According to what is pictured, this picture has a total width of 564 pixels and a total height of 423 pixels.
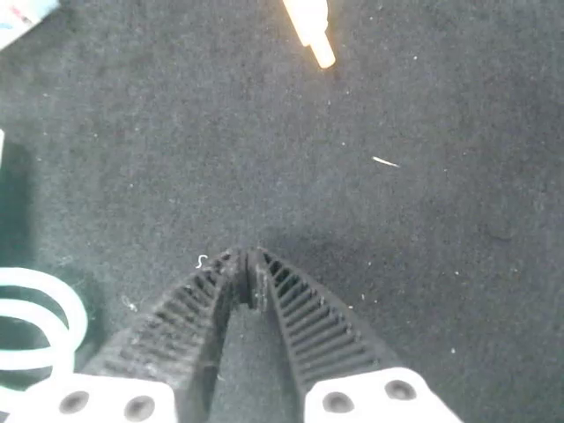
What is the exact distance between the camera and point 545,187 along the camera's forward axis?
0.467 ft

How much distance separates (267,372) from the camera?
13.8 centimetres

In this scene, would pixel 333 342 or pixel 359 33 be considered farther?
pixel 359 33

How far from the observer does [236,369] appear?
0.451ft

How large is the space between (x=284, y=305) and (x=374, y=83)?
87 mm

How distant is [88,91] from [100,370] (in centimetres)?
10.1

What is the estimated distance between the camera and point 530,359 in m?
0.139

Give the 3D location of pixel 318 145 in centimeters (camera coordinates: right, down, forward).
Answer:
(1.5, -2.1, 14.3)

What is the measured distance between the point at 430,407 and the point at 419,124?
0.099 metres

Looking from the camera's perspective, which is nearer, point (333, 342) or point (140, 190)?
point (333, 342)

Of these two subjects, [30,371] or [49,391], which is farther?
[30,371]

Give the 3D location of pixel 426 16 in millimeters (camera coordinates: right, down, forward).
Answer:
(55, -69, 146)

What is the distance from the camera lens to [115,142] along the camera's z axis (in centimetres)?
14.2

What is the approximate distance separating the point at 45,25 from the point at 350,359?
151 millimetres

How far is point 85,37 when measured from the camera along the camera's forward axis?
144mm

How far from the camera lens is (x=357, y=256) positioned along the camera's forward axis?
0.140 m

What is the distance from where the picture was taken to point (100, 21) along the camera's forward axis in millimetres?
144

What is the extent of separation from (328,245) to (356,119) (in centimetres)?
4.6

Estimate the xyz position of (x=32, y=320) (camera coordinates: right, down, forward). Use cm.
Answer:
(-8.0, 3.7, 13.1)

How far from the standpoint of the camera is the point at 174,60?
14.3 centimetres

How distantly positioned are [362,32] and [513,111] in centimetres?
6.1
